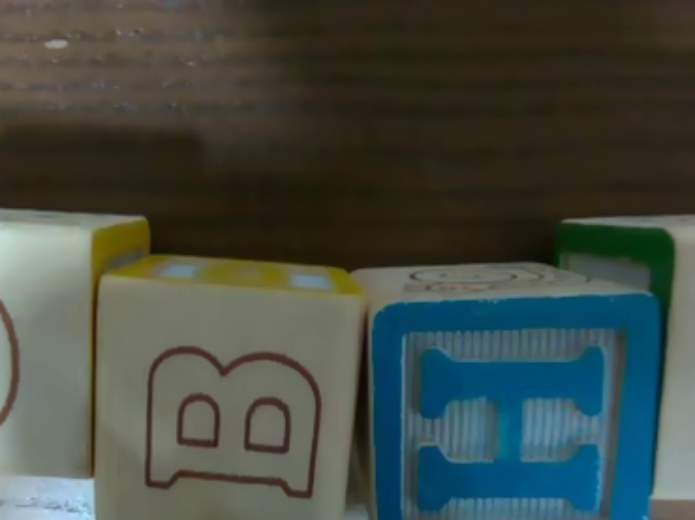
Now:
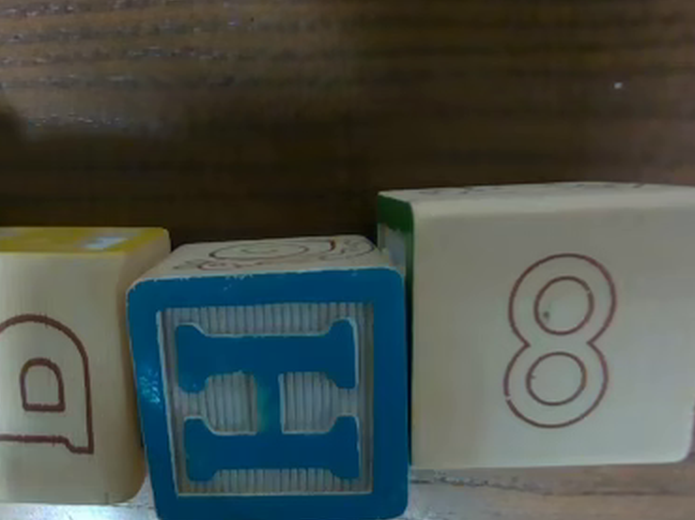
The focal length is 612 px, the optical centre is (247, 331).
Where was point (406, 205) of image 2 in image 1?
[652, 231]
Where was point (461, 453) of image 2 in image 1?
out of view
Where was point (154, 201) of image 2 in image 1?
[327, 226]
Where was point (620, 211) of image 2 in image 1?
out of view
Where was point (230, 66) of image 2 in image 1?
[413, 94]
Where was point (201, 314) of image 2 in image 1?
[448, 338]
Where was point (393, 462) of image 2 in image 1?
[634, 493]
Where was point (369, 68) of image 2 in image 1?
[553, 98]
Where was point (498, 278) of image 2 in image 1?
out of view
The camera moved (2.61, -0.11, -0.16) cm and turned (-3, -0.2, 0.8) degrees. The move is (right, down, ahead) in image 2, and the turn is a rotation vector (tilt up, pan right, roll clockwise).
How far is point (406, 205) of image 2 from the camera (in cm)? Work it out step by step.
In image 1: (652, 231)
Lens distortion: small
Corrected for the turn = (652, 231) rotated by (3, 0.2, -0.8) degrees = (658, 192)
Shift in x = 658 - 406 = 252 px
Pixels from centre = 658 - 247 = 411 px
Depth = (focal length * move right - pixels from centre * move ahead) / shift = (612 * 2.61 - 411 * (-0.16)) / 252 = (1597.32 - (-65.76)) / 252 = 1663.08 / 252 = 6.6 cm
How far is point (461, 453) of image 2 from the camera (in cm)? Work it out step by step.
In image 1: out of view, so can't triangulate
Depth by eye: about 6.7 cm
